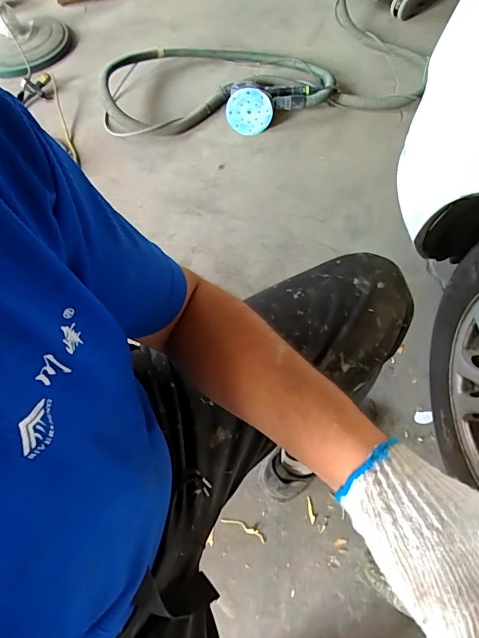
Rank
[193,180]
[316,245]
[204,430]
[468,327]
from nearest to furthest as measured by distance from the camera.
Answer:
[204,430] < [468,327] < [316,245] < [193,180]

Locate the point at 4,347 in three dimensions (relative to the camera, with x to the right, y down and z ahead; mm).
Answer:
(-118, 14, 200)

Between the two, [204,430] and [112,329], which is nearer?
[112,329]

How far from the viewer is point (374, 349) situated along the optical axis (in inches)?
18.82

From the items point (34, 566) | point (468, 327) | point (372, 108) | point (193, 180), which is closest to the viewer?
point (34, 566)

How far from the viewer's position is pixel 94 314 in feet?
0.824

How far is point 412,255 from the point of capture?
1.050 m

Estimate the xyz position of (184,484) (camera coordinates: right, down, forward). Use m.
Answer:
(-0.057, 0.171, 0.423)

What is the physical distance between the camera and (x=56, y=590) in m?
0.269

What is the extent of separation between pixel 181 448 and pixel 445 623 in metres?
0.313

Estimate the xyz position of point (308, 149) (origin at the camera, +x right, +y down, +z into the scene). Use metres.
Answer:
(0.222, -0.551, 1.251)

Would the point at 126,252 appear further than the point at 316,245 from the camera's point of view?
No

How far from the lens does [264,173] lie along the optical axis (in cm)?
120.7

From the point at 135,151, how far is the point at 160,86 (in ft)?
1.291

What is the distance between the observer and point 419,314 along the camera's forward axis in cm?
101.3

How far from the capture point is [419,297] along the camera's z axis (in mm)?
1022

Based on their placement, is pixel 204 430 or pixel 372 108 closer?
pixel 204 430

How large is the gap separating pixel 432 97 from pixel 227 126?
0.728 metres

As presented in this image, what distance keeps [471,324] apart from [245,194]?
0.699 metres

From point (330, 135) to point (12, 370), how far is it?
133.0cm

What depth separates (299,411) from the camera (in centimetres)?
25.3

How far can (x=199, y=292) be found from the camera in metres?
0.346

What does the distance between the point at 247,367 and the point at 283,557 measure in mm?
617
